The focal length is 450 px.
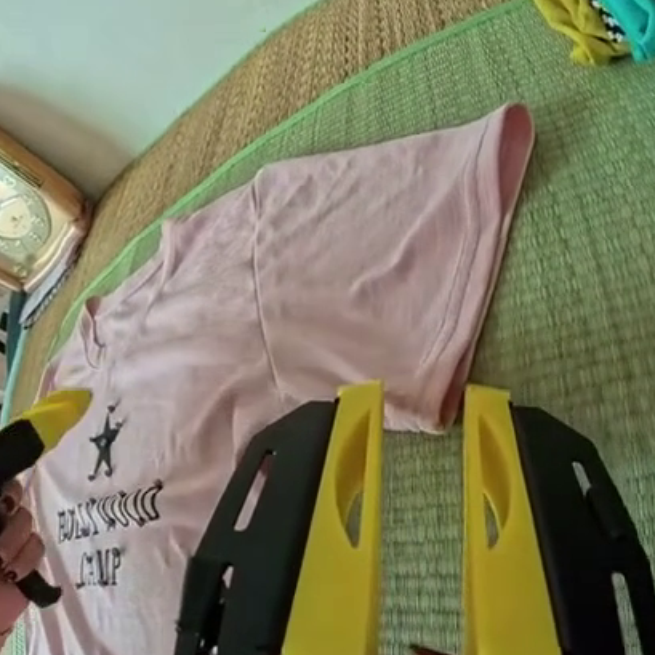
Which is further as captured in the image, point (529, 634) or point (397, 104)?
point (397, 104)

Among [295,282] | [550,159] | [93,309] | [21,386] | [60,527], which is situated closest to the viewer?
[550,159]

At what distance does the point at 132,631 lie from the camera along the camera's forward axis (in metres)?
0.278

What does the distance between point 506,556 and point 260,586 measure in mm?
42

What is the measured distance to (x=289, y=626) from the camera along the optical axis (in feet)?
0.196

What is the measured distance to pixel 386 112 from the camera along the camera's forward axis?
0.305 m

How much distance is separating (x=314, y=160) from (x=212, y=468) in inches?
8.76

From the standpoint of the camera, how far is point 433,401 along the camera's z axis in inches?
7.22

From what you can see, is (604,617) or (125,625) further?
(125,625)

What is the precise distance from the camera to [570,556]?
0.062 m

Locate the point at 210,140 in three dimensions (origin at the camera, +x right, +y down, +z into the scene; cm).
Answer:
(-14.2, -21.9, 51.3)

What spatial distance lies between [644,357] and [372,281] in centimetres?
14.3

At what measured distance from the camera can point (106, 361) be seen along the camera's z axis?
0.458 m

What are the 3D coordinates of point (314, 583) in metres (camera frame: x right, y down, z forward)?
(-0.004, 0.041, 0.066)

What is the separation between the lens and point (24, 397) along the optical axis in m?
0.732

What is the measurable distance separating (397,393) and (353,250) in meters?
0.098

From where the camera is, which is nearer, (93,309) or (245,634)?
(245,634)

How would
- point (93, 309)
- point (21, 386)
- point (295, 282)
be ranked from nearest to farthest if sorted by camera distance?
point (295, 282) < point (93, 309) < point (21, 386)

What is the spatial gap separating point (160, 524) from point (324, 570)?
10.57 inches

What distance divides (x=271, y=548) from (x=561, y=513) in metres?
0.053

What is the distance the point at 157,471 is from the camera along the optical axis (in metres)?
0.314

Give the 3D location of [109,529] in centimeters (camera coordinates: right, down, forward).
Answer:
(-19.2, 16.0, 34.2)

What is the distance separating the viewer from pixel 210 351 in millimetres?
320
